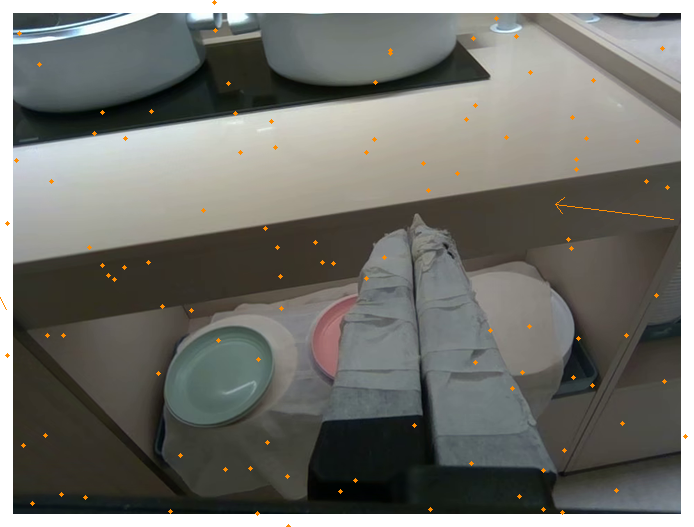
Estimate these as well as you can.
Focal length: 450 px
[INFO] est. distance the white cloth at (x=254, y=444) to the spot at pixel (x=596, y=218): 24.6 inches
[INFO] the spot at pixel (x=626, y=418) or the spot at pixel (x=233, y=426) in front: the spot at pixel (x=233, y=426)
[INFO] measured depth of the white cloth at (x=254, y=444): 29.7 inches
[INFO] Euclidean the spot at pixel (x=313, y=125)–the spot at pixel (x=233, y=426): 19.6 inches
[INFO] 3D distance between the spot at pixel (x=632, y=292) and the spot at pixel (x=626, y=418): 15.1 inches
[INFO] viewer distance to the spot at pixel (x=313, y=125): 23.0 inches
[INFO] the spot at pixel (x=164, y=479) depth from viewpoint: 30.7 inches
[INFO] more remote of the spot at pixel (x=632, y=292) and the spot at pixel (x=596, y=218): the spot at pixel (x=632, y=292)
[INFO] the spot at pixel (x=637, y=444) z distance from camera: 38.1 inches
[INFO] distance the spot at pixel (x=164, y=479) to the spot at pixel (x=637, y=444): 39.4 inches
